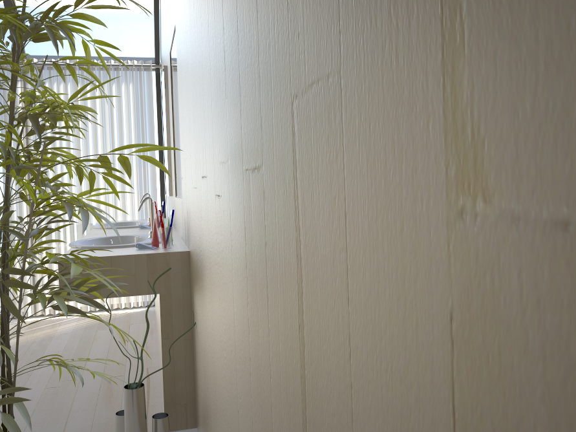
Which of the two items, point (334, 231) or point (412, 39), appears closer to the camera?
point (412, 39)

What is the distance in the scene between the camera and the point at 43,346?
12.8ft

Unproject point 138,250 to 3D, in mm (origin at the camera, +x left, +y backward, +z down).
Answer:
(664, -2563, 153)

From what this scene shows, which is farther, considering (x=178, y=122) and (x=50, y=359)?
(x=178, y=122)

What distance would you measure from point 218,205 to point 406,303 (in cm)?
106

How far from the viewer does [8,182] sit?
1.31 m

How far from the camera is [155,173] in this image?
483 cm

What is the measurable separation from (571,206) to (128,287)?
7.71 ft

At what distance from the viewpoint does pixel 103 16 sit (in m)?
14.4

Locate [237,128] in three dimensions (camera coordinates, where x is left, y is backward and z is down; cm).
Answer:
(10, -109, -17)

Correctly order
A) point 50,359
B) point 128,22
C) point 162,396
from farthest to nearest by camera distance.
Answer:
1. point 128,22
2. point 162,396
3. point 50,359

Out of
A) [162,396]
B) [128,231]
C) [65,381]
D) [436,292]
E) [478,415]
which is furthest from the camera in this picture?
[128,231]

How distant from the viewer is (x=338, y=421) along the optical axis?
1.89 ft

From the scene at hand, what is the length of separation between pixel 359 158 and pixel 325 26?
0.15 metres

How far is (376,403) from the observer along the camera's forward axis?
47 centimetres

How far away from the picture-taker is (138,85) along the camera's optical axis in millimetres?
4808

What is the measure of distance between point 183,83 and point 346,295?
6.63ft

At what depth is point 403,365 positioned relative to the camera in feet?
1.37

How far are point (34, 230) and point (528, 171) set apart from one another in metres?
1.16

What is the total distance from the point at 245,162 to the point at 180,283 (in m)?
1.57

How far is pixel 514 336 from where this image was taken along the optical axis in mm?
289

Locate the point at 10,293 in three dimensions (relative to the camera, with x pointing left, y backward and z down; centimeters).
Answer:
(223, -464, 62)

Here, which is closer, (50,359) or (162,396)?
(50,359)
